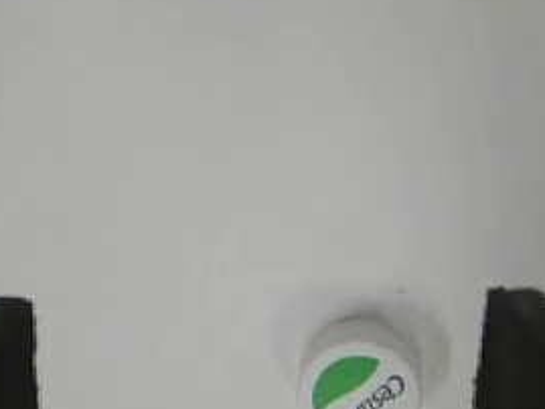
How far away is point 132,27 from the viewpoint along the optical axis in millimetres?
268

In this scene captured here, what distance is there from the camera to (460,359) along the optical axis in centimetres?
27.5

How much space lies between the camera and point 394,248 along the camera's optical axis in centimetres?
27.1

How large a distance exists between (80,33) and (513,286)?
13.6 centimetres

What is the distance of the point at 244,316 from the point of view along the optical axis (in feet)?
0.93

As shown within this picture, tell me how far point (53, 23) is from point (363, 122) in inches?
3.52

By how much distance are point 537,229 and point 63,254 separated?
0.435 ft

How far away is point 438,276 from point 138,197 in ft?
0.28

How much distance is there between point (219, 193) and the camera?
276mm

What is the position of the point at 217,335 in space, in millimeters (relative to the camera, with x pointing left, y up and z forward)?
(16, -37, 285)

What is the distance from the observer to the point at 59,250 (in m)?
0.29

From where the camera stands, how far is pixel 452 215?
0.872ft

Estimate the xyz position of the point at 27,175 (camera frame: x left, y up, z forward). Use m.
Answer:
(0.070, 0.008, 0.284)

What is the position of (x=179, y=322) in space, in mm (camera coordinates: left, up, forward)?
(27, -34, 287)

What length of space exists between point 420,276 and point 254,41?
0.256ft

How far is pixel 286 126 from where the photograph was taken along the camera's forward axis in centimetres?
26.8

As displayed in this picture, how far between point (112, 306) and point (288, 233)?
0.06 m

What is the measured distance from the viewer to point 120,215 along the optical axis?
0.925 ft
